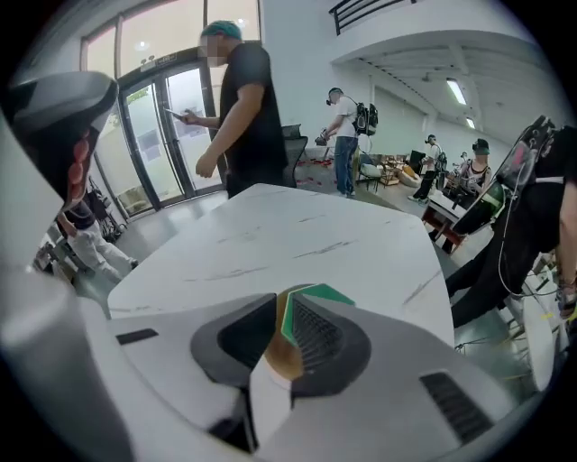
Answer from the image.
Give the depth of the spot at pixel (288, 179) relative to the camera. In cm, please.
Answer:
It's about 138.6 centimetres away.
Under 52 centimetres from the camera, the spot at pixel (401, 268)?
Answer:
Yes
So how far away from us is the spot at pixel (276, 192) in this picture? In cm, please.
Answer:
I'd estimate 54.0 centimetres.
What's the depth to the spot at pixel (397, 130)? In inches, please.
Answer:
Maybe 105.4 inches.
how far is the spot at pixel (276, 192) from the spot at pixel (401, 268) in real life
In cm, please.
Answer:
Around 47.9 centimetres.
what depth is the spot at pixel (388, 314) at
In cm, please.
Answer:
Estimated at 17.1 centimetres.
